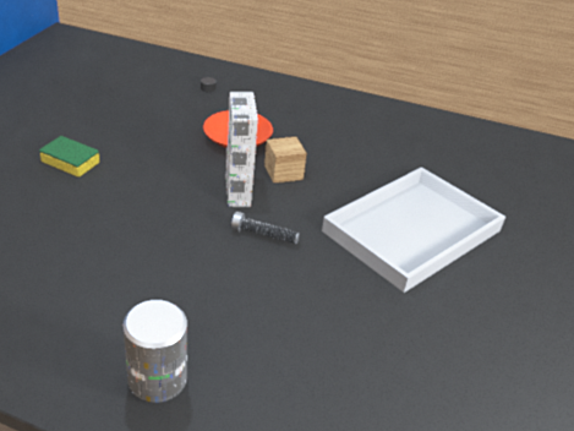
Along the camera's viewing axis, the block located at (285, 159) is 1156 mm out.
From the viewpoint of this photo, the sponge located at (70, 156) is 1140 mm away.
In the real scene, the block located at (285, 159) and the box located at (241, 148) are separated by 133 mm, point to point.
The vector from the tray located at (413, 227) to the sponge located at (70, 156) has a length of 610 mm.
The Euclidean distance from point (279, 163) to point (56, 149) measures 404 mm.
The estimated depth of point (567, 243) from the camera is 1126 mm.
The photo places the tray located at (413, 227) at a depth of 1114 mm.
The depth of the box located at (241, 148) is 1043 mm.
